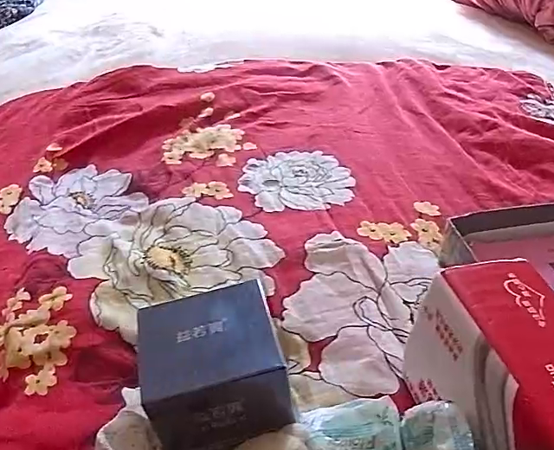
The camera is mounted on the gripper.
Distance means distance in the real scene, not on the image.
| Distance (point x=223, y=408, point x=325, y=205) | 25.2 cm |
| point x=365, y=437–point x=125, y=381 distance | 16.7 cm |
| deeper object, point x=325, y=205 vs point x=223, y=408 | point x=325, y=205 |
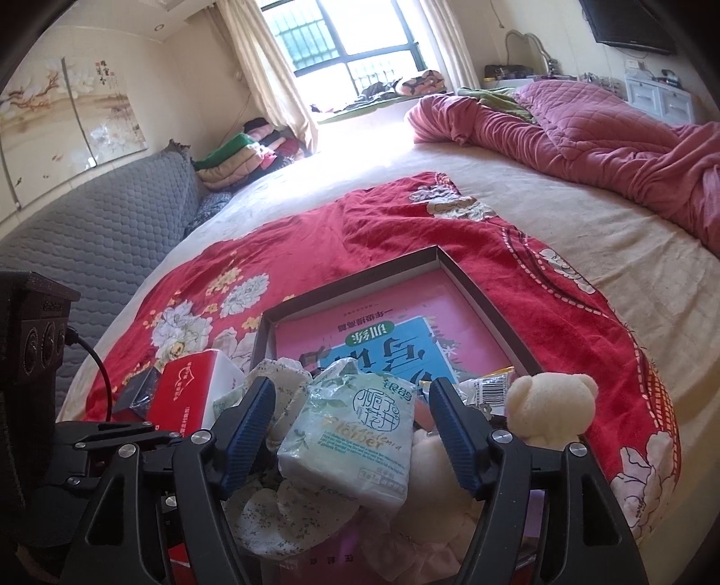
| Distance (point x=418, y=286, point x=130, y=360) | 58.6 cm |
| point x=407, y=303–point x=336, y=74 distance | 365.4 cm |
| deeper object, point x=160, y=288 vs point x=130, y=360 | point x=160, y=288 |
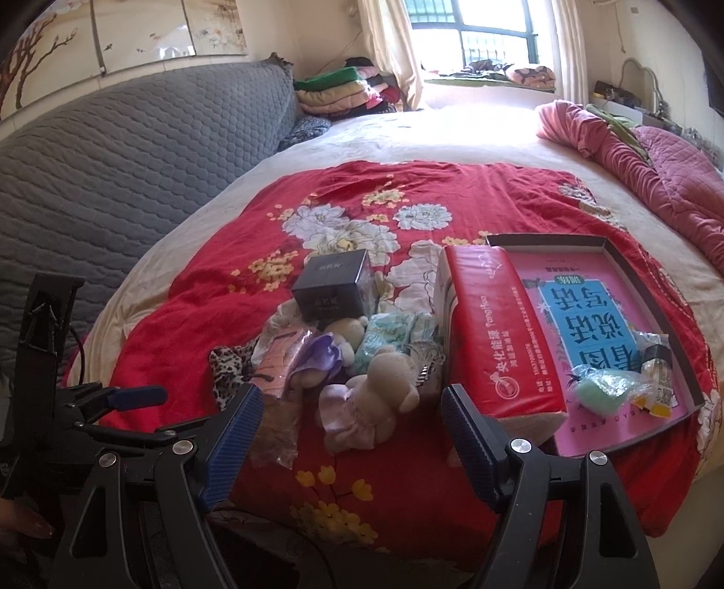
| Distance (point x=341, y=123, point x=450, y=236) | 152.4 cm |
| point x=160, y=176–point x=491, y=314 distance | 93.6 cm |
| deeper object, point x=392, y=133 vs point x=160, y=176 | point x=392, y=133 |
